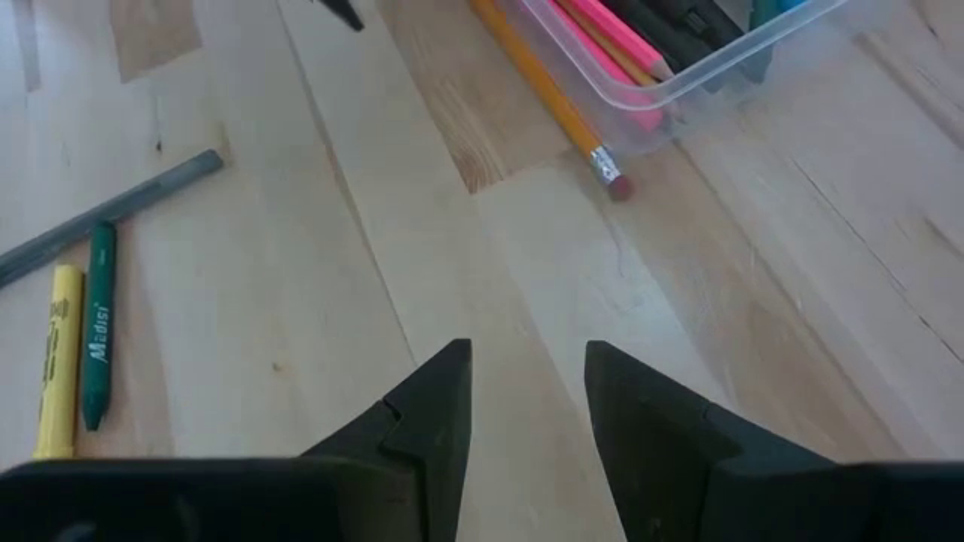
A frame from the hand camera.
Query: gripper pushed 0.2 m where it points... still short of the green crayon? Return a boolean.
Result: False
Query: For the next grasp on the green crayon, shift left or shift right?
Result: left
